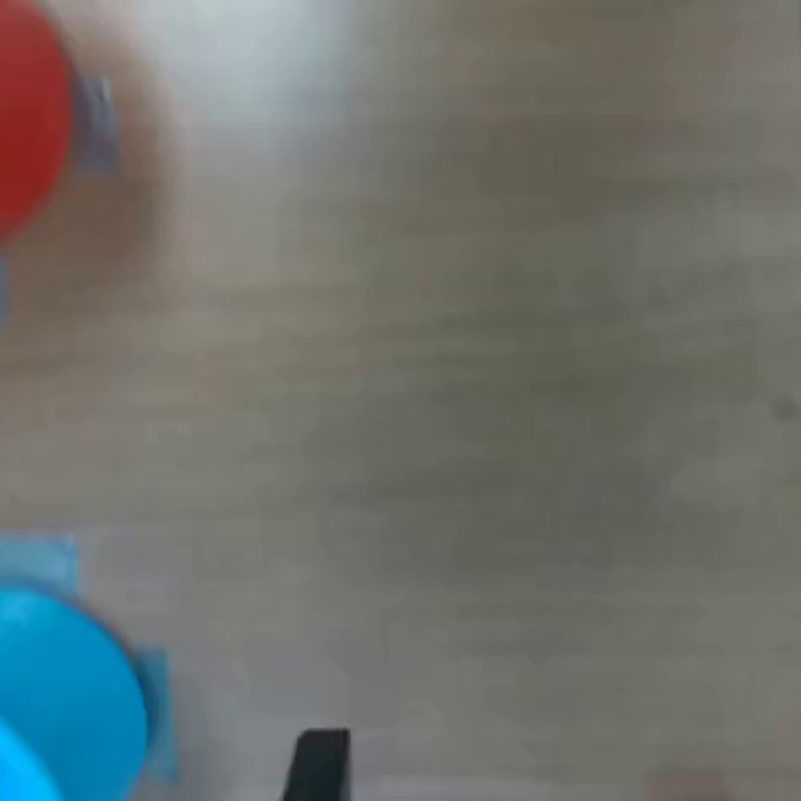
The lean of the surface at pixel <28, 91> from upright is 6°.
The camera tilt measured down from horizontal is 77°.
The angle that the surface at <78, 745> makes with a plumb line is 8°.
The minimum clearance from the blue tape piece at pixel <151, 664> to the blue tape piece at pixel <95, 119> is 14 cm.
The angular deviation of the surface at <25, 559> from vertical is 90°.
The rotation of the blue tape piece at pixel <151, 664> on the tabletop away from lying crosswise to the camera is 88°.
